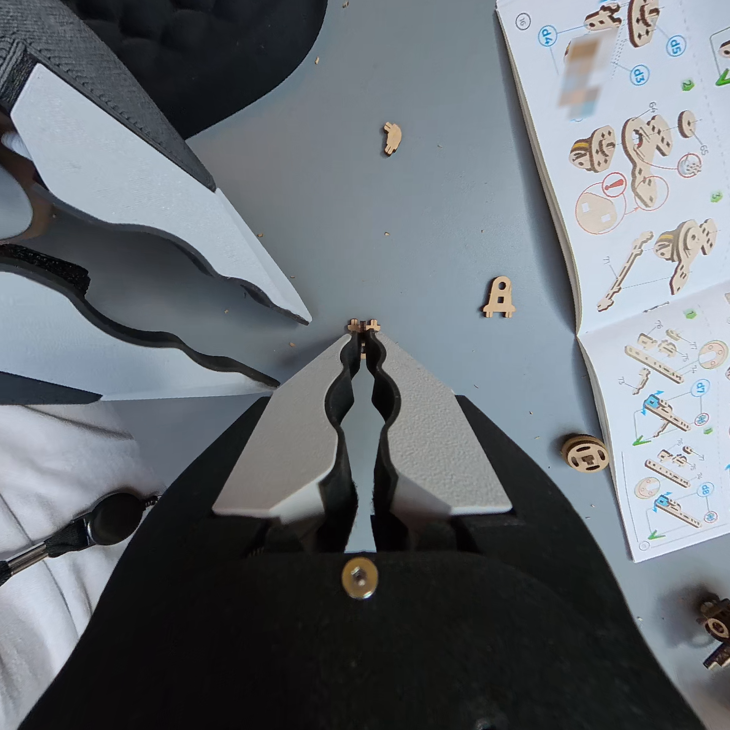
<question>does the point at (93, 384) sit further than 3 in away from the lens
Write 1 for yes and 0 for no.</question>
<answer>1</answer>
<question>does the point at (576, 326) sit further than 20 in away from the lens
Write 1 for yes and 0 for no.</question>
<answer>0</answer>
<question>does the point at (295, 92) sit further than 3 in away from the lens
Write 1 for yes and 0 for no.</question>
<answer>1</answer>
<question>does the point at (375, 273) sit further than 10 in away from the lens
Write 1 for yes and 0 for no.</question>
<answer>0</answer>
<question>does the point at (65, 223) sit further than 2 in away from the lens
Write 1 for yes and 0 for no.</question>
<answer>1</answer>
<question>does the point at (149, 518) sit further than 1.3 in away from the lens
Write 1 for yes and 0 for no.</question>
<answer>1</answer>
